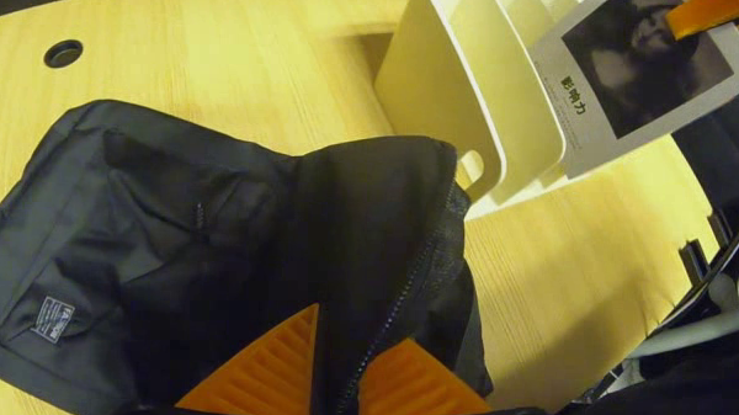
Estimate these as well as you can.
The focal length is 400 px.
**Question:** The surface at (487, 32): how much farther than the surface at (324, 413)?
**Answer:** 285 mm

**Question:** Give an estimate of the distance between the surface at (367, 121) and the surface at (415, 400).
**Answer:** 417 mm

**Question:** For the log: distance between the surface at (94, 149) and the surface at (206, 308)?
**Answer:** 199 mm

**Question:** Estimate how far from the lens the surface at (94, 149) is.
**Answer:** 301 mm

**Question:** Need to know if the surface at (206, 308) is further from the camera than the surface at (655, 164).
**Answer:** Nope

**Question:** Distance between the surface at (655, 164) and the surface at (487, 32) please
**Answer:** 516 mm

